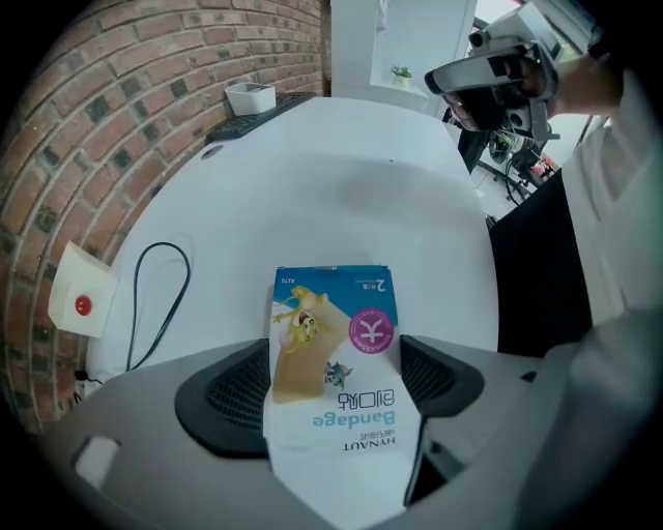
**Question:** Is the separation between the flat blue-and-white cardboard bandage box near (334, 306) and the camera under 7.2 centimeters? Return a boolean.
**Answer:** False

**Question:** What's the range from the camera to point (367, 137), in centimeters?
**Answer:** Roughly 26.1 centimeters.

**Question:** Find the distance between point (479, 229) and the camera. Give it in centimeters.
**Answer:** Roughly 16.9 centimeters.

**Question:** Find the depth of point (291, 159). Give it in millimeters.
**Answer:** Roughly 221 millimeters.

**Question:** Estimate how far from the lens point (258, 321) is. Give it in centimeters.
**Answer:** Roughly 12.4 centimeters.

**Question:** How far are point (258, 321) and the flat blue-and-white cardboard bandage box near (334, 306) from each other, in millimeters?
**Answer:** Roughly 68 millimeters.

